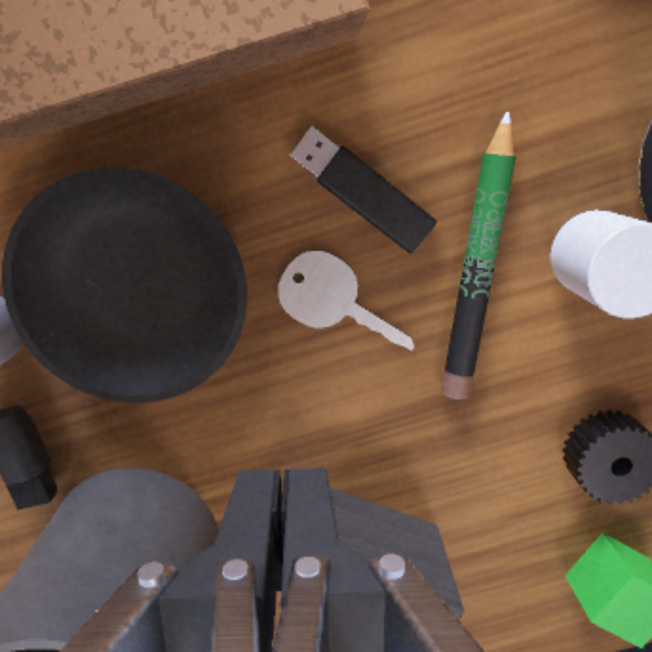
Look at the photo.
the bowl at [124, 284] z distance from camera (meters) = 0.213
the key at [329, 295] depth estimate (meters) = 0.216
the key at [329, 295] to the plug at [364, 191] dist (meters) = 0.040
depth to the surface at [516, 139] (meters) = 0.204
